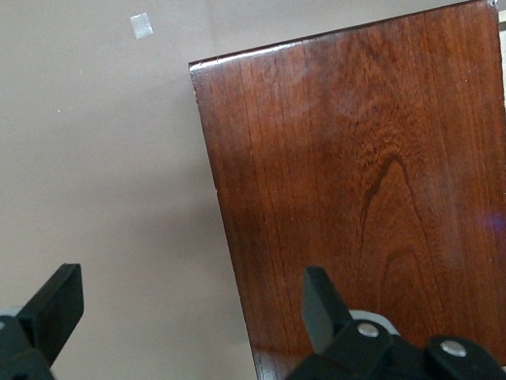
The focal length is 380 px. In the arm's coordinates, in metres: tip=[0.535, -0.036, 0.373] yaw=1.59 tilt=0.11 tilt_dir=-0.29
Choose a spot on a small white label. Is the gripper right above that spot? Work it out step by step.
Small white label: at (141, 24)
Spot straight below the gripper: (201, 141)
Offset right in the image ≈ -0.078 m
Offset up in the image ≈ 0.162 m
Image right, in the arm's axes = (cos(yaw), sin(yaw)) = (cos(1.59), sin(1.59)) = (-0.019, 1.000)
Image up, in the arm's axes = (-sin(yaw), cos(yaw)) = (-1.000, -0.019)
Move = offset right × image right + offset up × image up = -0.078 × (-0.019, 1.000) + 0.162 × (-1.000, -0.019) = (-0.161, -0.081) m
Target = tip + move = (0.535, -0.036) + (-0.161, -0.081) = (0.374, -0.117) m
Length of the move = √((-0.161)² + (-0.081)²) = 0.180 m
Lined up (within 0.02 m)? 0.180 ≥ 0.02, so no
